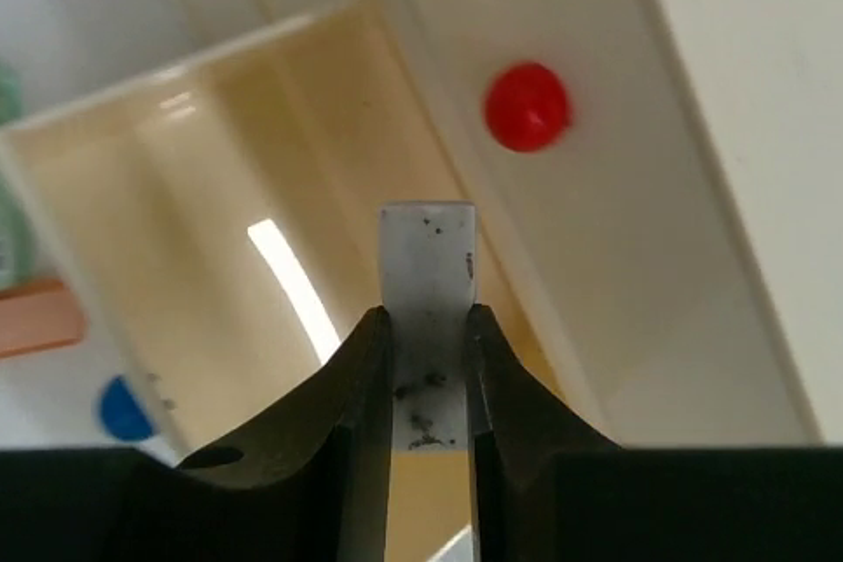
Which one, the blue knob at (123, 411) or the red knob at (527, 105), is not the rightmost of the two?
=> the blue knob
Which direction word would mislead someone about where the red knob at (527, 105) is relative to the blue knob at (123, 411), left or right?
=> left
Scanning the photo from top to bottom, which of the red knob at (527, 105) or the small pale block at (428, 271) would you reach first?
=> the red knob
